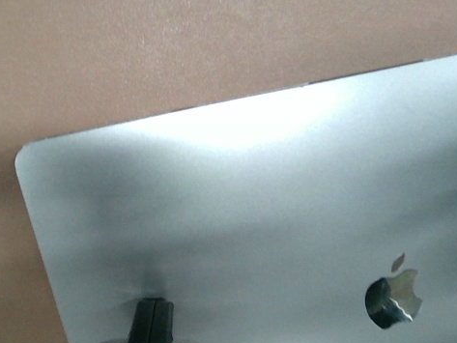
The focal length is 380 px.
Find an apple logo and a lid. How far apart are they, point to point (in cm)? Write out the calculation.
Apple logo: pixel (393, 299), depth ≈ 18.7 cm
Lid: pixel (253, 197), depth ≈ 16.4 cm
Offset in the image plane ≈ 9.1 cm
Depth offset = 18.7 - 16.4 = 2.3 cm
Distance = sqrt(offset in the image plane^2 + depth offset^2) = sqrt(9.1^2 + 2.3^2) = 9.4 cm
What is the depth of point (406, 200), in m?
0.176
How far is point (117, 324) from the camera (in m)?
0.168
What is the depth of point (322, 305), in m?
0.181
